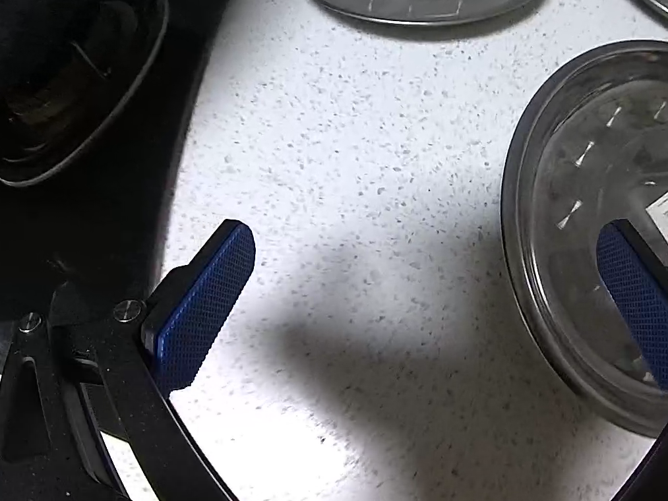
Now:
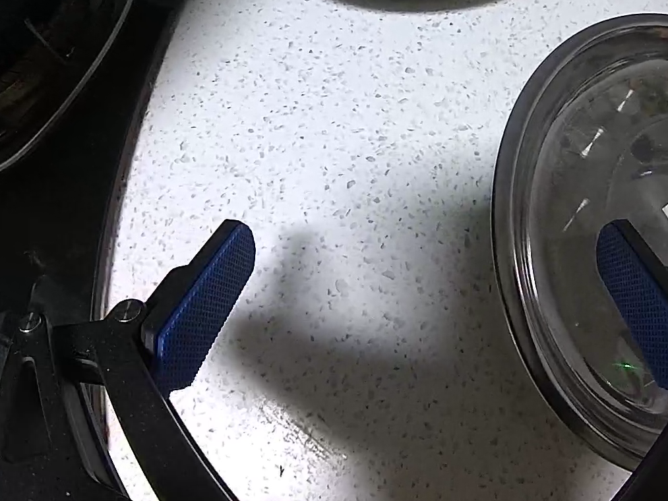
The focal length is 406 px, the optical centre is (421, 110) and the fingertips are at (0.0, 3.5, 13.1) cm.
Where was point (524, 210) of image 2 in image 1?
[527, 211]
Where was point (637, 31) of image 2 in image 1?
[626, 56]
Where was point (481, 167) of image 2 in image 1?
[490, 175]
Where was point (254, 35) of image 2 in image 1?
[287, 60]
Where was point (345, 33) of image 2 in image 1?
[369, 60]
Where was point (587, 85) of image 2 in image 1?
[581, 104]
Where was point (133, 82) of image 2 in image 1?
[174, 101]
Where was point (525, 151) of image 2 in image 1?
[528, 162]
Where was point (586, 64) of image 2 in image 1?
[580, 86]
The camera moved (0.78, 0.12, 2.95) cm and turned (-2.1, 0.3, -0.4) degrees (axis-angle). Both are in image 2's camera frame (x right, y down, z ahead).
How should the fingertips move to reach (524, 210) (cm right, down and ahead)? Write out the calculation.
In image 1: (527, 211)
Lens distortion: small
With the camera's turn undone = (527, 211) rotated by (2.1, -0.3, 0.4) degrees = (523, 196)
Shift in y = 196 - 210 = -14 px
Pixels from centre = 196 - 110 = 86 px
Depth = (focal length × move down - pixels from centre × move ahead) / shift = (406 × 0.12 - 86 × 2.95) / (-14) = (48.72 - 253.7) / (-14) = -204.98 / (-14) = 14.6 cm
Right of the camera ≈ 3.9 cm
Down from the camera ≈ 3.8 cm
From the fingertips = (right, down, depth) - fingertips = (3.9, 3.8, 14.6) - (0.0, 3.5, 13.1) = (3.9, 0.3, 1.5) cm
If I closed now, would that point be between the fingertips? maybe
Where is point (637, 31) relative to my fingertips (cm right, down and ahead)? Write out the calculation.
In image 1: (626, 56)
Lens distortion: too large to triangulate
Depth by eye ≈ 17.4 cm
Right of the camera ≈ 10.5 cm
Down from the camera ≈ -3.8 cm
From the fingertips = (right, down, depth) - fingertips = (10.5, -3.8, 17.4) - (0.0, 3.5, 13.1) = (10.5, -7.3, 4.3) cm
If I closed now, would that point be between the fingertips? no
